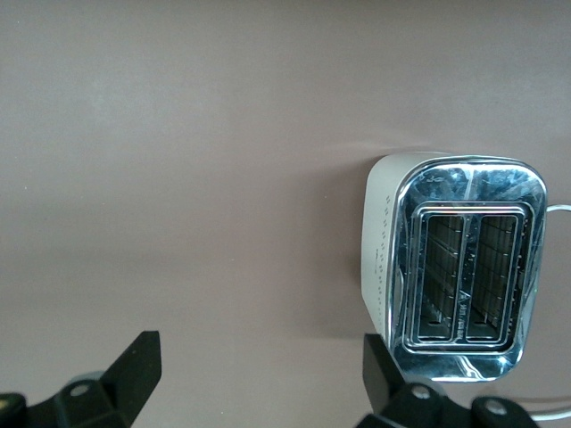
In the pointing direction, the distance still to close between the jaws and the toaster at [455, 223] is 19.4 cm.
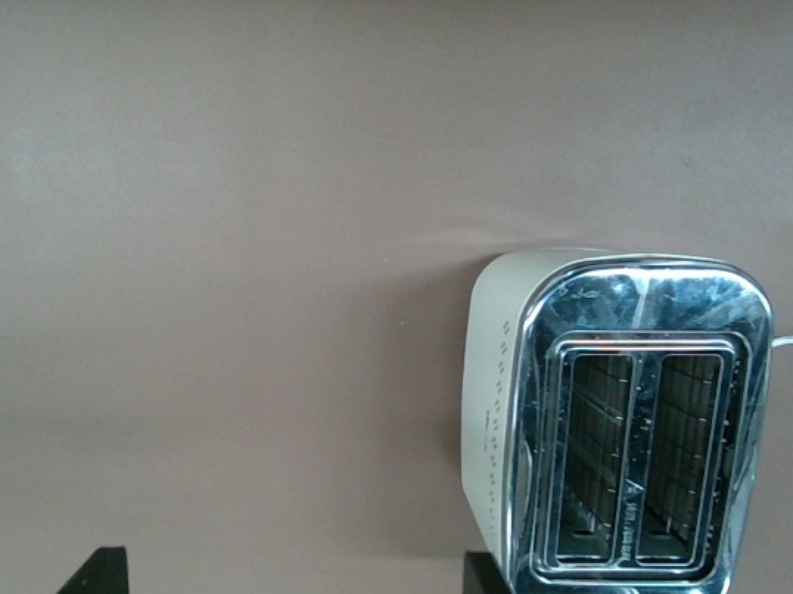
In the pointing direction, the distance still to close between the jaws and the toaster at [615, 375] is 19.5 cm.
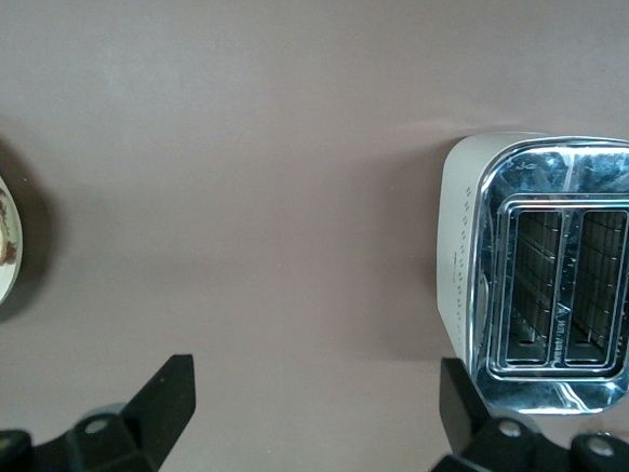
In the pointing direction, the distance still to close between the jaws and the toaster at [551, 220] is 18.8 cm.
